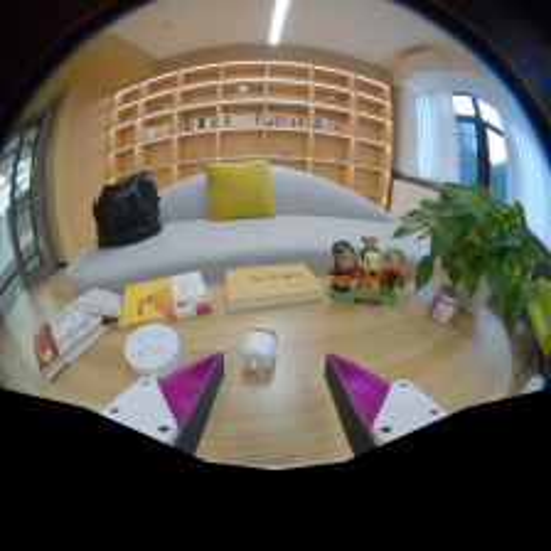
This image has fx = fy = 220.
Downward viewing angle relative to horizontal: 30 degrees
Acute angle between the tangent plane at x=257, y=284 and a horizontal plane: 1 degree
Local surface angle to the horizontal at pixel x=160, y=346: 3 degrees
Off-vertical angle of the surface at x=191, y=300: 89 degrees
